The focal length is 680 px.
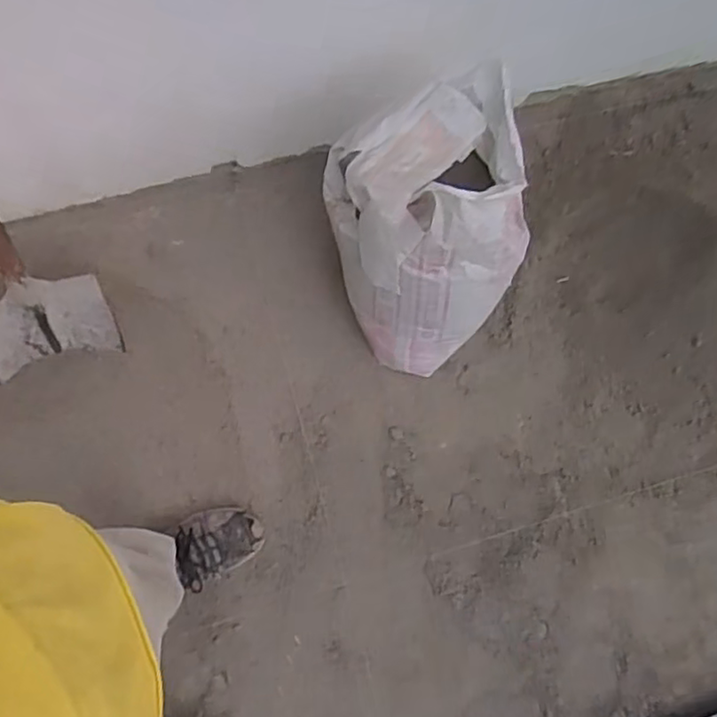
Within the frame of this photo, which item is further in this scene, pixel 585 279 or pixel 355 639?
pixel 585 279

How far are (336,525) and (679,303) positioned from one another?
80.6cm

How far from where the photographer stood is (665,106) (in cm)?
154.7

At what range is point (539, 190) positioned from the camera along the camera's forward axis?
4.699 ft

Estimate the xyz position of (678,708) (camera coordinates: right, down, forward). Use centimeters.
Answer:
(55.4, 60.6, 116.9)

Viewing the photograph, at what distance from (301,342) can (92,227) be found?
482mm

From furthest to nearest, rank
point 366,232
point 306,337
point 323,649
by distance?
point 306,337 → point 323,649 → point 366,232

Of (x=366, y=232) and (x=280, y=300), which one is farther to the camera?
(x=280, y=300)

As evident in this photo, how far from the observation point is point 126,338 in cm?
123.3

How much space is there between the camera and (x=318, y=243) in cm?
129.2

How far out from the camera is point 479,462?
4.212 feet

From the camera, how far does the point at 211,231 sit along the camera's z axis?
1.364m

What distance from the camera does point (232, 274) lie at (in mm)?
1365

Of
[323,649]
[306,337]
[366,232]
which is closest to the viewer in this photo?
[366,232]

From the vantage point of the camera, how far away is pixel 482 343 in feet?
4.389

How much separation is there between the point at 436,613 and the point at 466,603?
5.7 cm

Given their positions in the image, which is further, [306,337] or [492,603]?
[306,337]

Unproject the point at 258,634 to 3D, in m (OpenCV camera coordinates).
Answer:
(-0.170, 0.472, 1.152)

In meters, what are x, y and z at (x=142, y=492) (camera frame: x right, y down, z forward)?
(-0.384, 0.239, 1.201)

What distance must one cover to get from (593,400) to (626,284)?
252 mm

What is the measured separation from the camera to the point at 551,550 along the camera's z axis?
4.041ft

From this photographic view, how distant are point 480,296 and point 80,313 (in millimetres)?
693

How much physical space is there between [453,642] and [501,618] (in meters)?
0.095
